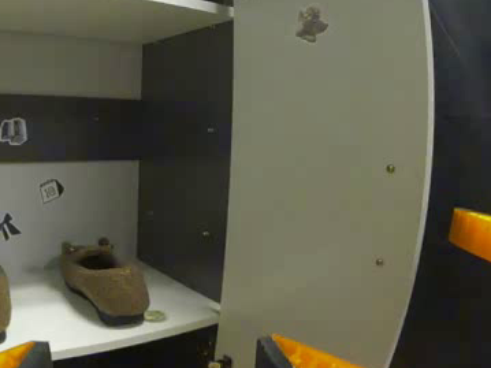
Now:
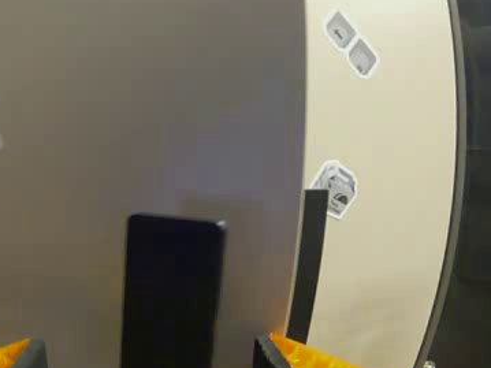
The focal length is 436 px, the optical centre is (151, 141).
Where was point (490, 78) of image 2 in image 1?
hidden
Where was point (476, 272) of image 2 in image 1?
hidden
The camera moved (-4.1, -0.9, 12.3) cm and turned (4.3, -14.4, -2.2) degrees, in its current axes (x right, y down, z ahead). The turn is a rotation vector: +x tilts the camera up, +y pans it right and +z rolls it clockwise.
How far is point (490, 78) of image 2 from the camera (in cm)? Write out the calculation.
Match in image 1: hidden, so can't triangulate
Depth by eye ~ 96.6 cm
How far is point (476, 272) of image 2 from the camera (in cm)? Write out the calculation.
Match in image 1: hidden, so can't triangulate
Depth by eye ~ 90.7 cm
